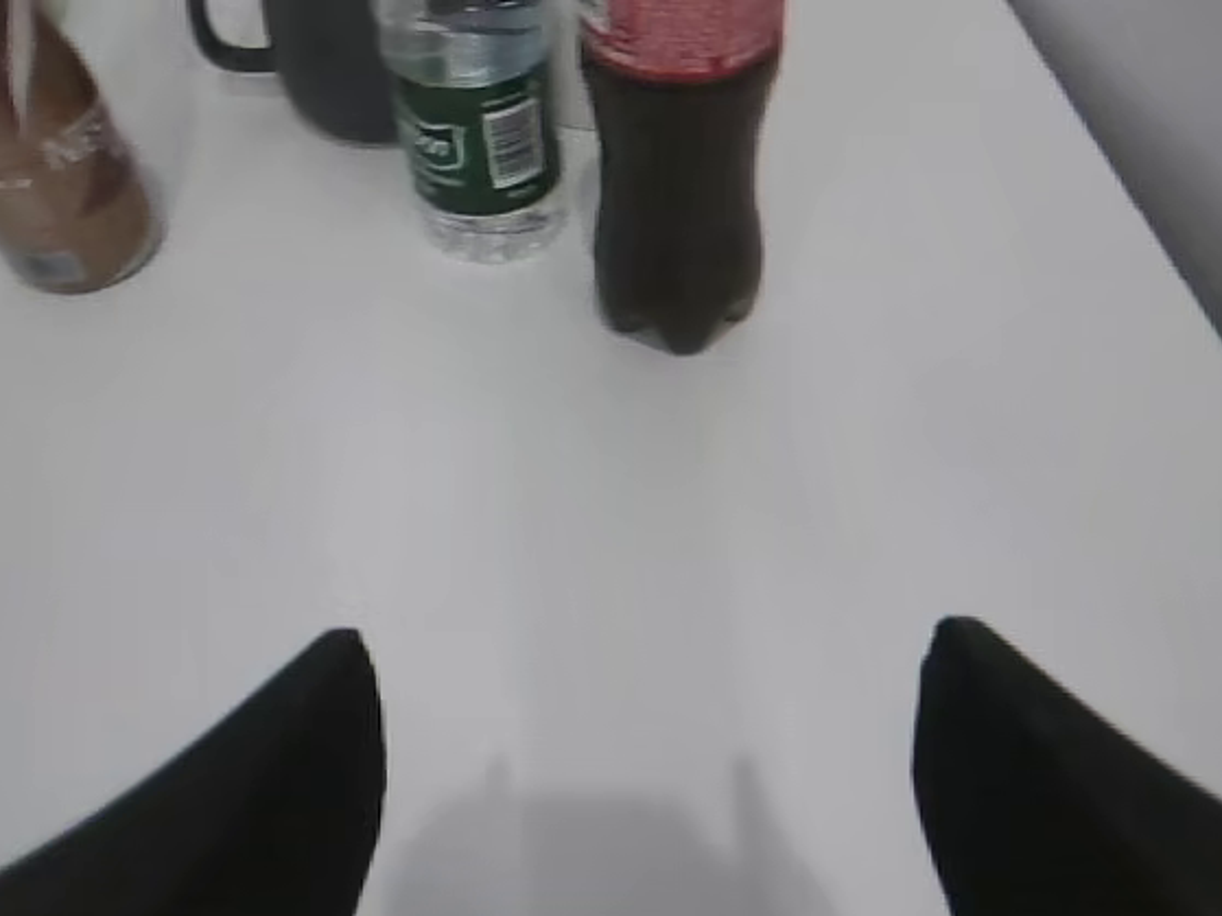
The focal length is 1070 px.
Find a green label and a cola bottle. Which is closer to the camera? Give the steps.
Green label: at (482, 143), depth ~ 36.5 cm
Cola bottle: at (683, 71), depth ~ 28.2 cm
Comparison: 28.2 < 36.5
Answer: cola bottle
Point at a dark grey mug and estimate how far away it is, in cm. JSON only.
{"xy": [322, 53], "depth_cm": 41.7}
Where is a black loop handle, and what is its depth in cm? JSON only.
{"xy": [239, 60], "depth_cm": 46.0}
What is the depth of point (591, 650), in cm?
31.1
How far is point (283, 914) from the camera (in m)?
0.093
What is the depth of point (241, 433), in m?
0.360
